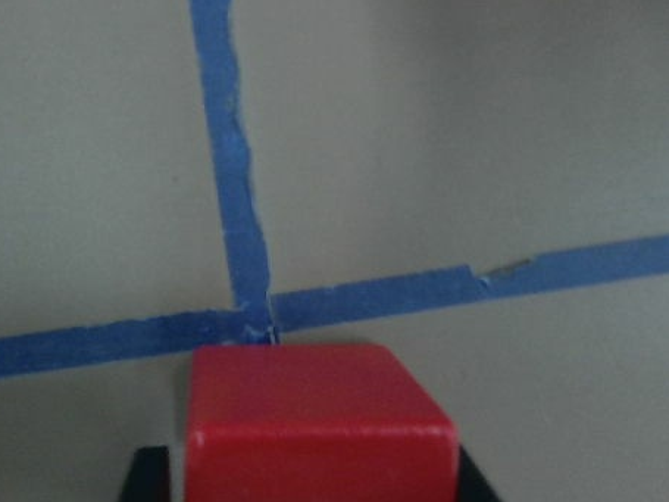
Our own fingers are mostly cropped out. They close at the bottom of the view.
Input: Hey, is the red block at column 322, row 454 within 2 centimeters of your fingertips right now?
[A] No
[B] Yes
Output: [A] No
